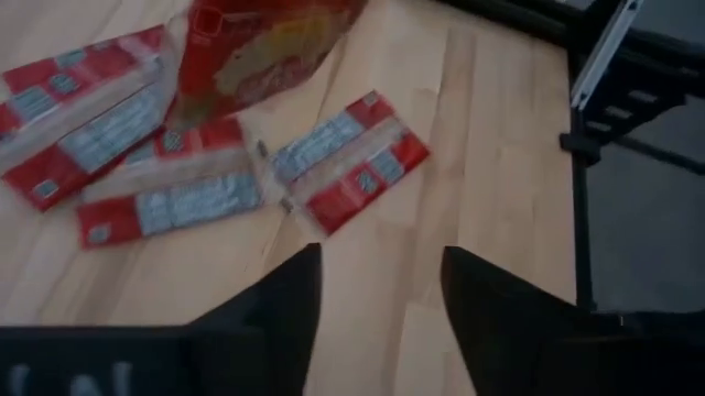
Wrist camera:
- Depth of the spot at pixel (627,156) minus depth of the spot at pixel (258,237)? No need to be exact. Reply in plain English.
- By about 1.33 meters.
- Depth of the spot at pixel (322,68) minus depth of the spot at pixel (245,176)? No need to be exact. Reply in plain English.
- By about 0.08 meters.
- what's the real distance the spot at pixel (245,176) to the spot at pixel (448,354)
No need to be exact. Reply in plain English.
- roughly 0.27 meters
